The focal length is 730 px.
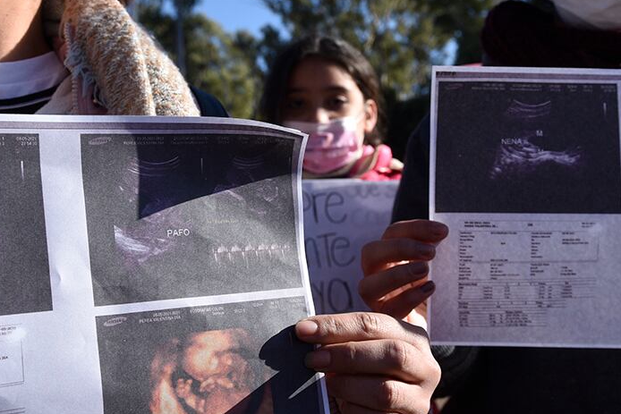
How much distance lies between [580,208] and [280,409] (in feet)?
2.36

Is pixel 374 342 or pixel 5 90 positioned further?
pixel 5 90

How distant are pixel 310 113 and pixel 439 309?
2084mm

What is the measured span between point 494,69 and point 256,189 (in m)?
0.56

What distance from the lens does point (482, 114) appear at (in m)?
1.47

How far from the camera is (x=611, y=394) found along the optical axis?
63.4 inches

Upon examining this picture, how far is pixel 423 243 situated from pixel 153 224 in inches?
21.1

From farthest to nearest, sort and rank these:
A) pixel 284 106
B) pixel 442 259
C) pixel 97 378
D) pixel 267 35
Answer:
1. pixel 267 35
2. pixel 284 106
3. pixel 442 259
4. pixel 97 378

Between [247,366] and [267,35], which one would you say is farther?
[267,35]

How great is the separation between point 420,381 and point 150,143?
604 mm

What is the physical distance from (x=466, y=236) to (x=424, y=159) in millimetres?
281

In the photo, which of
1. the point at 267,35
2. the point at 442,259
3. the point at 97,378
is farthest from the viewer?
the point at 267,35

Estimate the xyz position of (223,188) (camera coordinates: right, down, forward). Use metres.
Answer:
(-0.15, -0.03, 1.23)

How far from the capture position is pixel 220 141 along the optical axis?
3.98ft

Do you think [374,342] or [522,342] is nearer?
[374,342]

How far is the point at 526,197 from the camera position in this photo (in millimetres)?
1476

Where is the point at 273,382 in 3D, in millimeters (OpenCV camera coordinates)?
(-60, 281, 1206)

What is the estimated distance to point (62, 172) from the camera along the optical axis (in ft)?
3.66

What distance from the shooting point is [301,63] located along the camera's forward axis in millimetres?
3547

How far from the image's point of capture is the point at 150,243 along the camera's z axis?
1160mm

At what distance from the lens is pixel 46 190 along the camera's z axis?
43.5 inches

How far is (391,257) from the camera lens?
4.71ft

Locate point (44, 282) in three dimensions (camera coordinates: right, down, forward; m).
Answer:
(-0.39, 0.11, 1.09)
